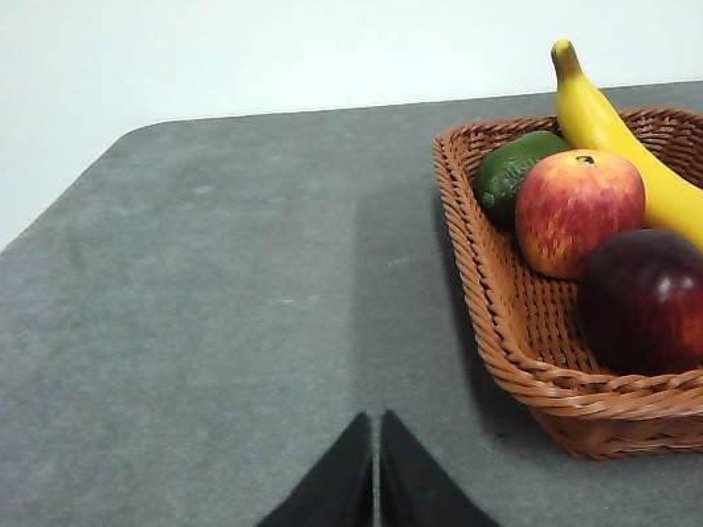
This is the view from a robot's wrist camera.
### I'd like the distance from the camera to point [12, 445]. Use a full sentence.
The distance between the camera and point [12, 445] comes out to 28.9 centimetres.

### camera to point [310, 474] longer than camera to point [256, 254]?
nope

### Let me know the depth of point [379, 346]. Use a full sentence.
The depth of point [379, 346] is 32.9 centimetres.

### Tell me how far into the scene point [144, 272] sits, measured from the camera. Use a full sentence.
Point [144, 272] sits 42.1 centimetres from the camera.

### distance camera point [237, 384]
Use a full sentence.
From where the picture was taken, point [237, 384] is about 31.2 centimetres away.

